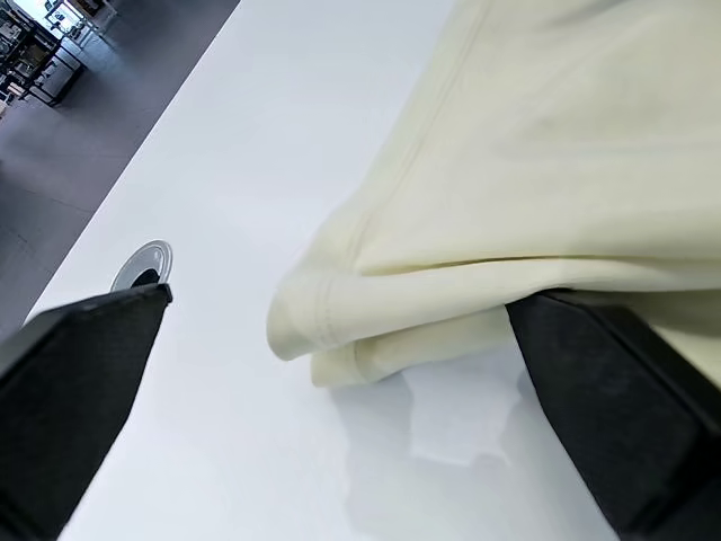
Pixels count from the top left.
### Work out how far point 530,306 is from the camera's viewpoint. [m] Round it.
~0.08 metres

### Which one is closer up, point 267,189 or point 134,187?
point 267,189

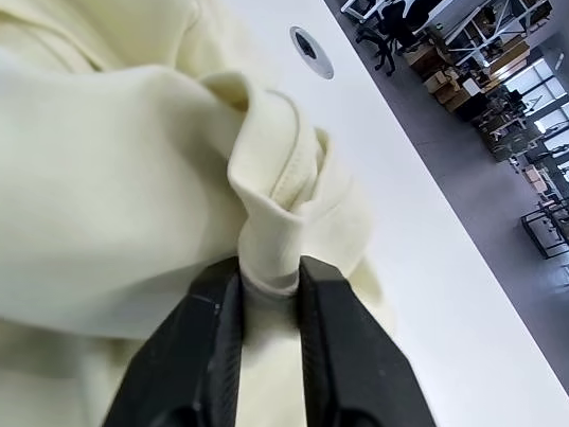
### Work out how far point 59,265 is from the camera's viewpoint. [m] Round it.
~0.08 metres

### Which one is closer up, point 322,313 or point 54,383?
point 322,313

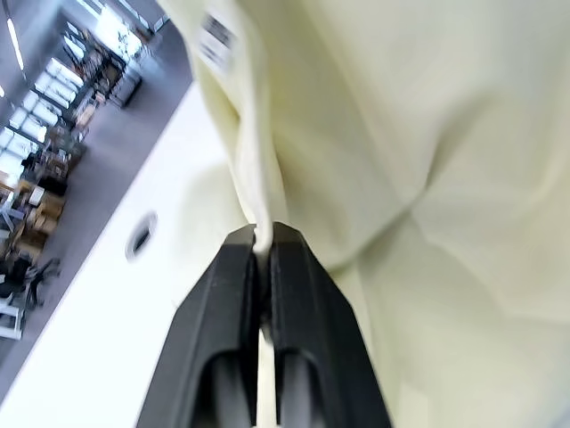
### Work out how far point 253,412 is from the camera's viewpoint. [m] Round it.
~0.06 metres

